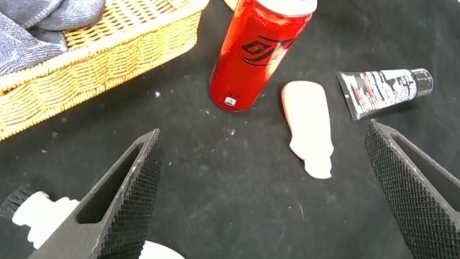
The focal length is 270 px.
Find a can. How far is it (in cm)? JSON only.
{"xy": [252, 47], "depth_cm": 22.0}
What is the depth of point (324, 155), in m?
0.303
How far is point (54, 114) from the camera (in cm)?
24.8
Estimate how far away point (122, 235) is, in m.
0.078
